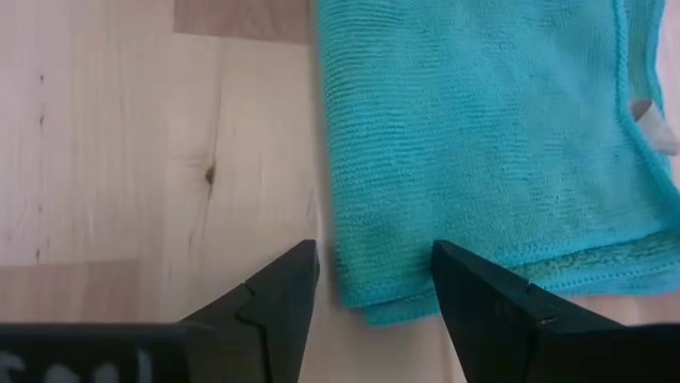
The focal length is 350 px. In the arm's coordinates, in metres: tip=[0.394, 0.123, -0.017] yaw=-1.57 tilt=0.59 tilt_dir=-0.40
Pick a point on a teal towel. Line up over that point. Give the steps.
Teal towel: at (494, 157)
Going straight down, the gripper lands at: (373, 251)
Error right in the picture ≈ 0.049 m
Error up in the picture ≈ 0.035 m
Picture right, in the arm's axes = (cos(yaw), sin(yaw)) = (cos(-1.57), sin(-1.57)) = (0.001, -1.000)
Picture up, in the arm's axes = (-sin(yaw), cos(yaw)) = (1.000, 0.001)
Move = error right × picture right + error up × picture up = 0.049 × (0.001, -1.000) + 0.035 × (1.000, 0.001) = (0.035, -0.049) m
New position = tip + move = (0.394, 0.123) + (0.035, -0.049) = (0.429, 0.074) m
Distance to move = √(0.035² + (-0.049)²) = 0.060 m
Lined up before moving (within 0.02 m)? 0.060 ≥ 0.02, so no
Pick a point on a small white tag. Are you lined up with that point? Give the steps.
Small white tag: at (645, 111)
Going straight down, the gripper lands at: (373, 251)
Error right in the picture ≈ 0.129 m
Error up in the picture ≈ 0.062 m
Picture right, in the arm's axes = (cos(yaw), sin(yaw)) = (cos(-1.57), sin(-1.57)) = (0.001, -1.000)
Picture up, in the arm's axes = (-sin(yaw), cos(yaw)) = (1.000, 0.001)
Move = error right × picture right + error up × picture up = 0.129 × (0.001, -1.000) + 0.062 × (1.000, 0.001) = (0.062, -0.129) m
New position = tip + move = (0.394, 0.123) + (0.062, -0.129) = (0.456, -0.006) m
Distance to move = √(0.062² + (-0.129)²) = 0.143 m
Lined up (within 0.02 m)? 0.143 ≥ 0.02, so no
